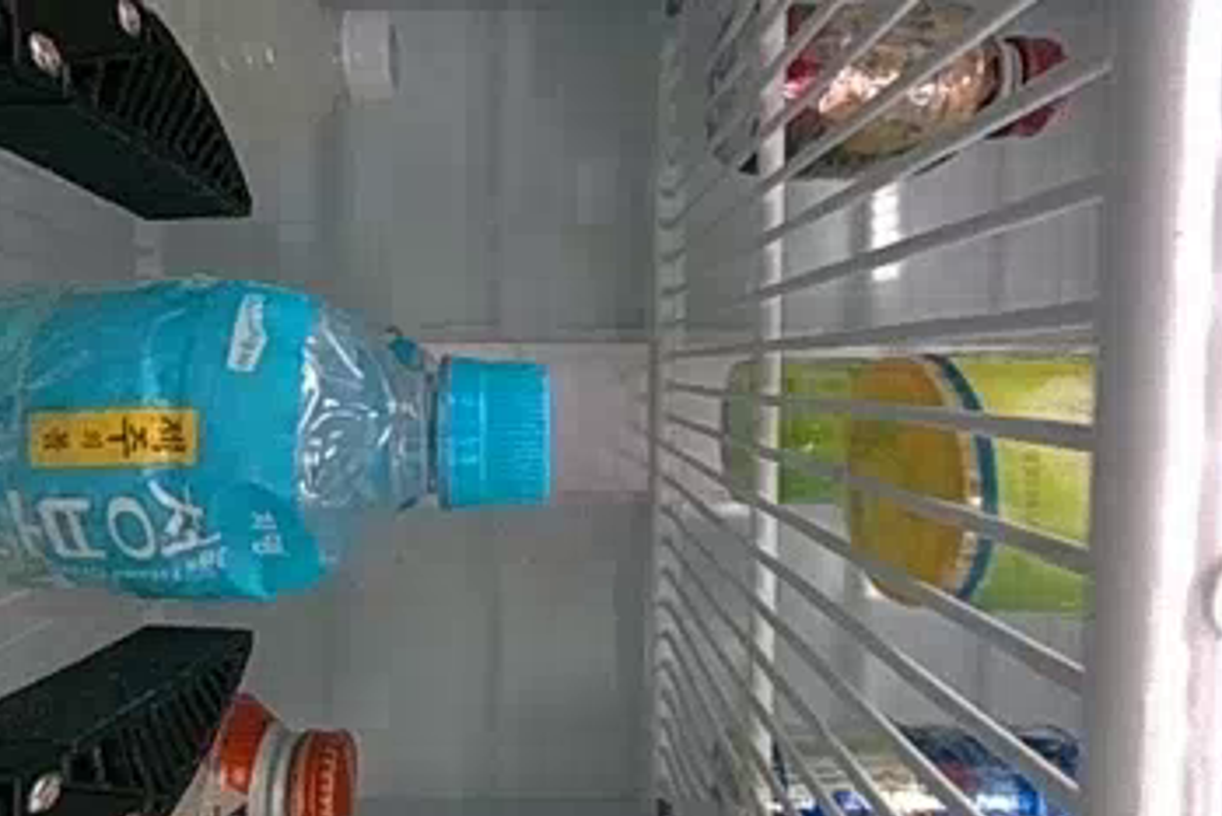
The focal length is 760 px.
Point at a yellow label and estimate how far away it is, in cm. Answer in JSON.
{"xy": [113, 436], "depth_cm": 13.1}
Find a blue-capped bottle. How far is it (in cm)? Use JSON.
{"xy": [236, 422], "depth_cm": 13.3}
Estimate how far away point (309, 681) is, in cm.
44.2
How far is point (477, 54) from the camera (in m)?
0.417
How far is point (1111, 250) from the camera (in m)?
0.090
